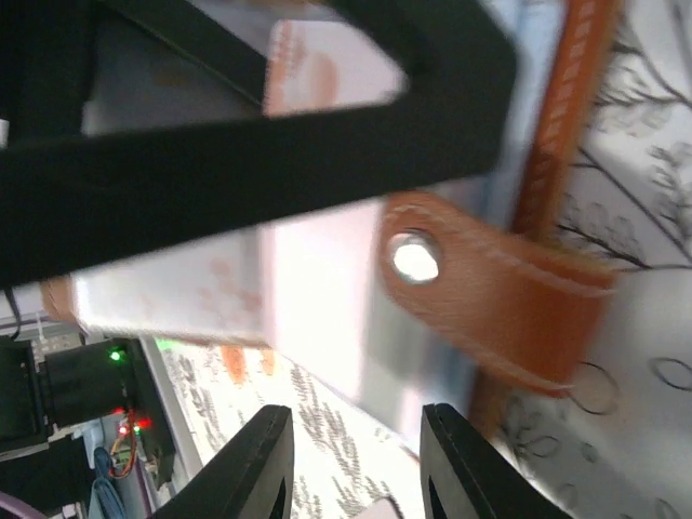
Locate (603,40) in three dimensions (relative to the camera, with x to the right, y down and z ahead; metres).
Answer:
(0.037, -0.032, 0.066)

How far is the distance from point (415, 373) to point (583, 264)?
47mm

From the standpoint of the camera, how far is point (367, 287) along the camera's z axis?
0.100 meters

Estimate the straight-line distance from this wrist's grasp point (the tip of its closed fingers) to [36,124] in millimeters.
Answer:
95

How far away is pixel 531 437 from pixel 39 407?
1.223 ft

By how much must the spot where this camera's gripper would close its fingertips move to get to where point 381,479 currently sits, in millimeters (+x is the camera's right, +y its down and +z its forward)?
(7, 29, 38)

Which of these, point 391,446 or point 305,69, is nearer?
point 305,69

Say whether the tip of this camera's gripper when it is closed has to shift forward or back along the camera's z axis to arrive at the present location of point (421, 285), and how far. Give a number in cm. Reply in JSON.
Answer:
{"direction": "back", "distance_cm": 2.0}

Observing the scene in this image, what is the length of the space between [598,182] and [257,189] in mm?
56

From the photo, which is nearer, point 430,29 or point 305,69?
point 430,29

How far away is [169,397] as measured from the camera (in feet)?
1.130

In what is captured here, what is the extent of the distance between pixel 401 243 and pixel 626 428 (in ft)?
0.154

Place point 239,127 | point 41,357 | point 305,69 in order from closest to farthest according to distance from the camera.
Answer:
point 239,127
point 305,69
point 41,357

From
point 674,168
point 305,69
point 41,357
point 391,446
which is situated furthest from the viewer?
point 41,357

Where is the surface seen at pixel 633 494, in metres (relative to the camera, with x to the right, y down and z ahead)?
(0.047, 0.038, 0.074)

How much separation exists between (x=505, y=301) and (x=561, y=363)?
0.037 feet

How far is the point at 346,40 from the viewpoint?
0.093 meters

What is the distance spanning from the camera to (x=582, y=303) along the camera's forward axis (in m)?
0.061

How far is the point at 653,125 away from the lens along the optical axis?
0.212ft

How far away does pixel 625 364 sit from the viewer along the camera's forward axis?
72 millimetres

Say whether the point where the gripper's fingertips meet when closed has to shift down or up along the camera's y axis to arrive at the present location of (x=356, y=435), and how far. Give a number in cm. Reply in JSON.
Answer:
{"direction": "down", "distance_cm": 1.9}

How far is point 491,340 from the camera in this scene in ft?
0.224

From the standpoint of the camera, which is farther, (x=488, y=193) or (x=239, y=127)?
(x=488, y=193)

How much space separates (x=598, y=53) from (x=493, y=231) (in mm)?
30

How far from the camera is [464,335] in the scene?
72mm

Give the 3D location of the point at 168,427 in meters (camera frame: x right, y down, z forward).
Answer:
(-0.133, 0.126, 0.347)

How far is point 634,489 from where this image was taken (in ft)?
0.241
